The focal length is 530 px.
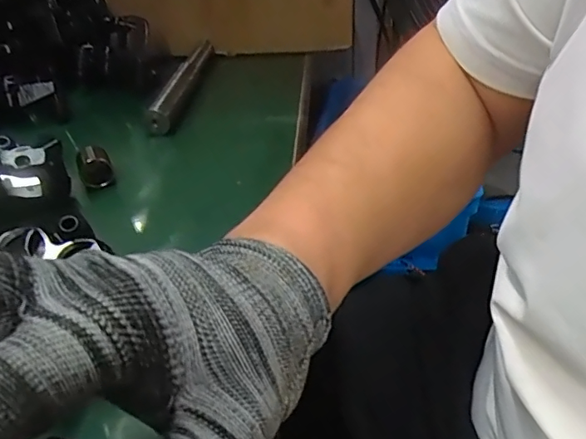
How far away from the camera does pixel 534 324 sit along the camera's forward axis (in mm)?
233

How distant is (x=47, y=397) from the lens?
12.3 cm

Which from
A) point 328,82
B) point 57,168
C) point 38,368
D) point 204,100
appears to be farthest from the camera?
point 328,82

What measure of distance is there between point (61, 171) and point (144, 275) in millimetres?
234

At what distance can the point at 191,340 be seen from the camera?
0.15 m

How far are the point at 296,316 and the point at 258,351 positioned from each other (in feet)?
0.09

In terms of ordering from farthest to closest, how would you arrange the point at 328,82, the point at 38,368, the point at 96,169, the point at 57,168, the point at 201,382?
the point at 328,82 > the point at 96,169 > the point at 57,168 > the point at 201,382 > the point at 38,368

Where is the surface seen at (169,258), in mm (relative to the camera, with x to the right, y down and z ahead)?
(-40, 13, 168)

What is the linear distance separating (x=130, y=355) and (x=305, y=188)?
12.9 cm

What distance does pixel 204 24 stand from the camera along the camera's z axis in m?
0.64

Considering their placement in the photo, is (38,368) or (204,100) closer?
(38,368)

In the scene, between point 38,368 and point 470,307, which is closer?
point 38,368

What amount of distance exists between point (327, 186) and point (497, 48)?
0.408 feet

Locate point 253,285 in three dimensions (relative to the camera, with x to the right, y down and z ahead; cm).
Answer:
(-1.3, 2.3, 18.0)

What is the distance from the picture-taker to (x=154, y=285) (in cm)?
15.3

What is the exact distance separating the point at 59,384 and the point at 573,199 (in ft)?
0.60

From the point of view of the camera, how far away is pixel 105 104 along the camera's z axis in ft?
1.74

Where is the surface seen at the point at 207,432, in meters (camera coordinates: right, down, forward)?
(-0.025, 0.063, 0.154)

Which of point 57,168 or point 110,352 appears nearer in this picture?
point 110,352

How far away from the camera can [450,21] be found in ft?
1.01

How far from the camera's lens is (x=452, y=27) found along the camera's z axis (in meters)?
0.31

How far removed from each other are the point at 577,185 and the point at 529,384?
0.346 feet

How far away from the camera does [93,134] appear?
0.53 m
